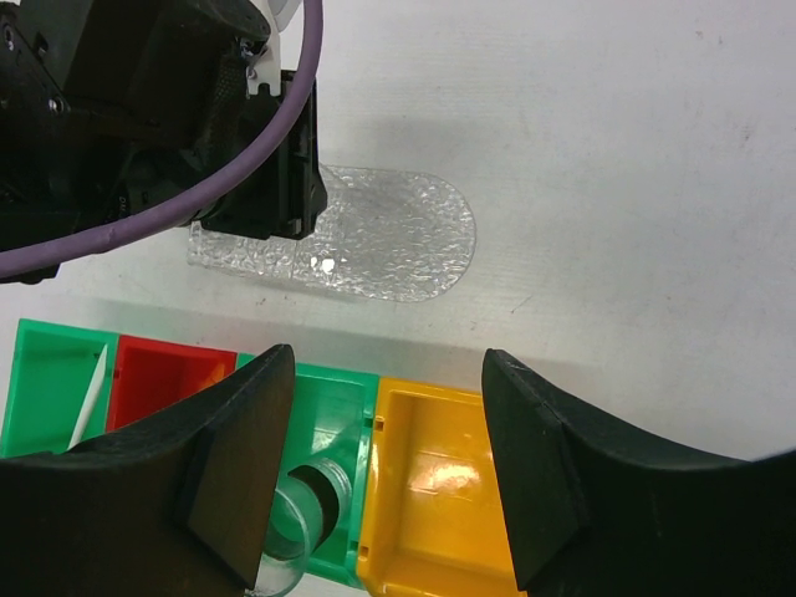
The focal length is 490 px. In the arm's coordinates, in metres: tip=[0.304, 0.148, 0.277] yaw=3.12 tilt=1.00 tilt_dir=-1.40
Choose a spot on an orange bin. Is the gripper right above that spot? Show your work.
Orange bin: at (435, 540)
Where the gripper would land: (484, 353)
Error right in the picture: about -0.043 m
Error up in the picture: about -0.156 m
Picture right, in the arm's axes = (cos(yaw), sin(yaw)) = (cos(3.12), sin(3.12)) = (-1.000, 0.022)
Picture up, in the arm's axes = (-sin(yaw), cos(yaw)) = (-0.022, -1.000)
Move = error right * picture right + error up * picture up = -0.043 * (-1.000, 0.022) + (-0.156) * (-0.022, -1.000) = (0.046, 0.155) m
Goal = tip + move = (0.304, 0.148) + (0.046, 0.155) = (0.350, 0.303) m
Distance to move = sqrt(0.046^2 + 0.155^2) = 0.162 m
Lined up (within 0.02 m)? 0.162 >= 0.02, so no
